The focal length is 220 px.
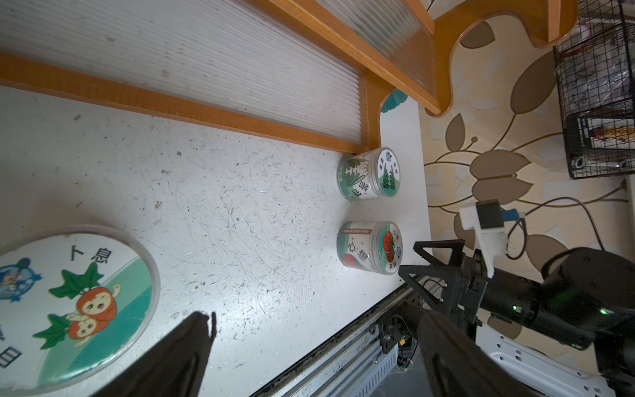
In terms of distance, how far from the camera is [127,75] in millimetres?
216

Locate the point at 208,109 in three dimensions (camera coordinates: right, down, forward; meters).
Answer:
(-0.126, -0.096, 0.257)

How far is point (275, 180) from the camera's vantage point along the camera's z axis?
0.32 metres

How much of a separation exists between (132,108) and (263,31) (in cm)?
21.3

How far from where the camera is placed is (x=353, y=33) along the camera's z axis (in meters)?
0.20

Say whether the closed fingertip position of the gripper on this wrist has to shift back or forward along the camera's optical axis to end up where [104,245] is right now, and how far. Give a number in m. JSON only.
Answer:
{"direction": "forward", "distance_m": 0.040}

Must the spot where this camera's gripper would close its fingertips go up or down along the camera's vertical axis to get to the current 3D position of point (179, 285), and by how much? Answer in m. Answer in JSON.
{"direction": "down", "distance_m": 0.035}

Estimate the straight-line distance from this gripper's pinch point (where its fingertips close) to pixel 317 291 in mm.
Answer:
284

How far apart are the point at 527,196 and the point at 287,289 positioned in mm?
691

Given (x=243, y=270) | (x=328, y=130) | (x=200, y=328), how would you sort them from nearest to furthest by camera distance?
1. (x=200, y=328)
2. (x=243, y=270)
3. (x=328, y=130)

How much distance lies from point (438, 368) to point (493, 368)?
0.03 m

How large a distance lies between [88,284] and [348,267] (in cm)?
34.5

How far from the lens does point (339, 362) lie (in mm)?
385

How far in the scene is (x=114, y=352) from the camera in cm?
13.5

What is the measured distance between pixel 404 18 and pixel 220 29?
247 mm

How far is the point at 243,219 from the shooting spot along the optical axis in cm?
28.6

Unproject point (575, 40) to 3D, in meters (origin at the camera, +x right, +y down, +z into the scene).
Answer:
(0.514, -0.292, 0.439)

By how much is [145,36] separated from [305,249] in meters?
0.31

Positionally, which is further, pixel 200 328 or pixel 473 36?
pixel 473 36

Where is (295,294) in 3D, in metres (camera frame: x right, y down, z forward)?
(-0.032, 0.136, 0.334)

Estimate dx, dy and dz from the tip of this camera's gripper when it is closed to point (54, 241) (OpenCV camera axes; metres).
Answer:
(-0.144, -0.028, 0.026)

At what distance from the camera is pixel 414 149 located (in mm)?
664

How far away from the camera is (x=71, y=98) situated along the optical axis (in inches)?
7.14

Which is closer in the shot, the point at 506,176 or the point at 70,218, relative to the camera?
the point at 70,218

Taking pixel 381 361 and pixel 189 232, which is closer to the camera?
pixel 189 232

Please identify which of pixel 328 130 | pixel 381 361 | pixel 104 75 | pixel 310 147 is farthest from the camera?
pixel 381 361

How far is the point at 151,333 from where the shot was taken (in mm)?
215
